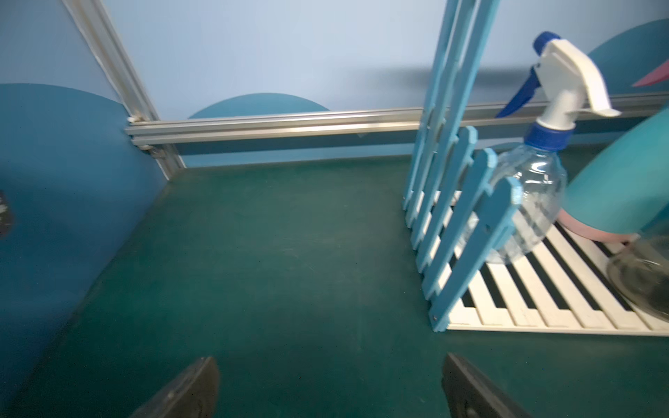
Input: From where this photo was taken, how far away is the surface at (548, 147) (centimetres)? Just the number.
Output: 19.9
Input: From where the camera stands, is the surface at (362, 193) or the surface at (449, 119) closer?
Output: surface at (449, 119)
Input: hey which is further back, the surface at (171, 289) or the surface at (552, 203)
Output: surface at (171, 289)
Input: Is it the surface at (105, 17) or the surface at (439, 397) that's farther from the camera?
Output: surface at (105, 17)
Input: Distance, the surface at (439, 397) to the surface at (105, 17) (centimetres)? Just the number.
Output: 63.3
